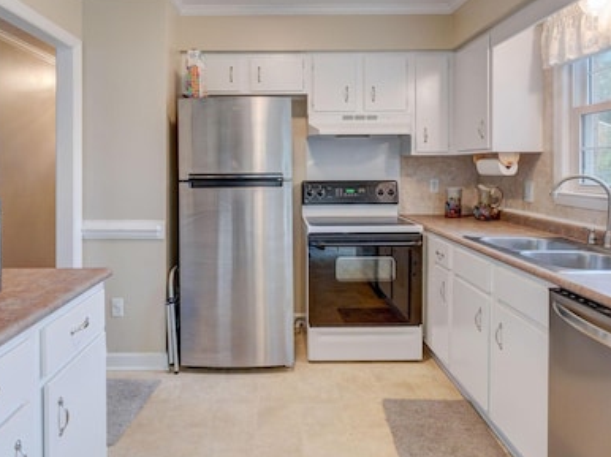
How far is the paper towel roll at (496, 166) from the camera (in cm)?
266.8
